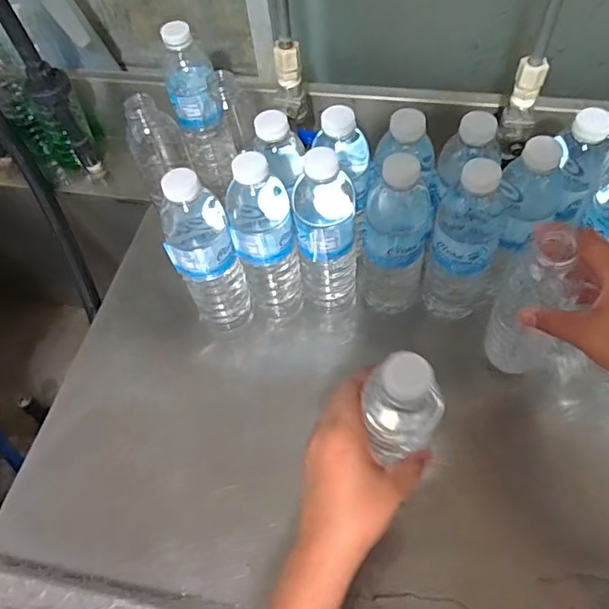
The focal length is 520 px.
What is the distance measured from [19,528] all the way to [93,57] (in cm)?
62.4

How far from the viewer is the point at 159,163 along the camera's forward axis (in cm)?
55.7

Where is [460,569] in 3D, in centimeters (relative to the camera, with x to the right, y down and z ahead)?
(13.4, 22.8, 44.6)

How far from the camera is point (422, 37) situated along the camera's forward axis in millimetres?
685

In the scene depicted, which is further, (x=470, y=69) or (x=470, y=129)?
(x=470, y=69)

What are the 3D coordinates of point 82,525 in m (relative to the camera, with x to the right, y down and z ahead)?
(-0.206, 0.205, 0.490)

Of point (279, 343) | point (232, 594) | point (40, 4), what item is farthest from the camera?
point (40, 4)

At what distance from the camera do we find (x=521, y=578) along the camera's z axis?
44.3 centimetres

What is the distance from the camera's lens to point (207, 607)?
17.69 inches

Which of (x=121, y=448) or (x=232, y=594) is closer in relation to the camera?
(x=232, y=594)

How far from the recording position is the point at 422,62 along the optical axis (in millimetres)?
697

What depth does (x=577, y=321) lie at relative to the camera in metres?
0.365

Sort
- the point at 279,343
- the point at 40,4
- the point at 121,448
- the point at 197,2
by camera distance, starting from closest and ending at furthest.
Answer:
the point at 121,448
the point at 279,343
the point at 40,4
the point at 197,2

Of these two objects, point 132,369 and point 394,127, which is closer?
point 394,127

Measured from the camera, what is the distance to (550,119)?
62.4 cm

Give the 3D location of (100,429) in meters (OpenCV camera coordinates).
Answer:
(-0.211, 0.129, 0.543)

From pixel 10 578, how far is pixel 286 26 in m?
0.582

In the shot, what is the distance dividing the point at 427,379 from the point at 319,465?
102 millimetres

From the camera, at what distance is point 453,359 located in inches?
22.59

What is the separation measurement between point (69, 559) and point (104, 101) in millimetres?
588

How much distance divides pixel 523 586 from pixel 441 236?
31.2 centimetres

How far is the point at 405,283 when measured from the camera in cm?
58.9

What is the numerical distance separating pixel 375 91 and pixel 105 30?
453 millimetres
